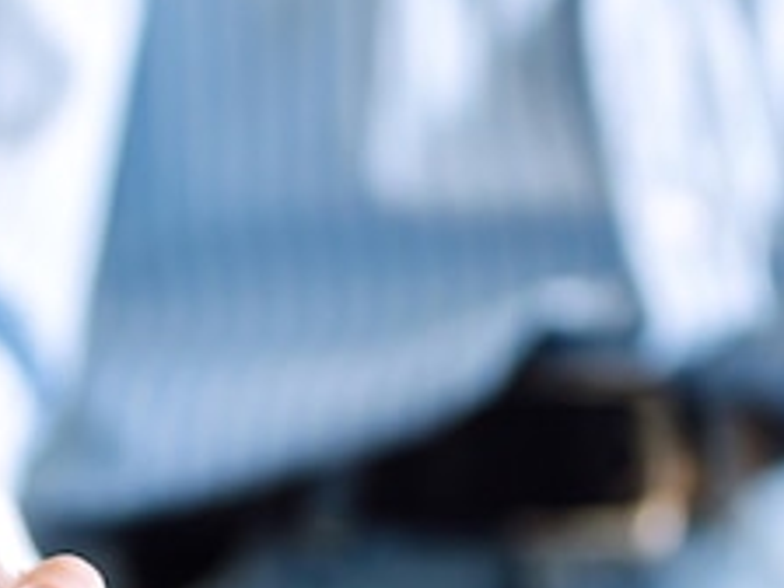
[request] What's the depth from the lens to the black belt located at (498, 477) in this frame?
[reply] Roughly 118.3 cm from the viewpoint.
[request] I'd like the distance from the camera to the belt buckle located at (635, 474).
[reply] The belt buckle located at (635, 474) sits about 117.4 cm away.
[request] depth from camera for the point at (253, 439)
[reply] Approximately 119.1 cm.
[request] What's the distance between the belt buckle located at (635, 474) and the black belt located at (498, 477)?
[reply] 4.0 cm or so.
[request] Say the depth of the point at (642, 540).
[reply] The point at (642, 540) sits about 118.8 cm away.
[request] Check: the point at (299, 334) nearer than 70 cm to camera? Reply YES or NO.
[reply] NO
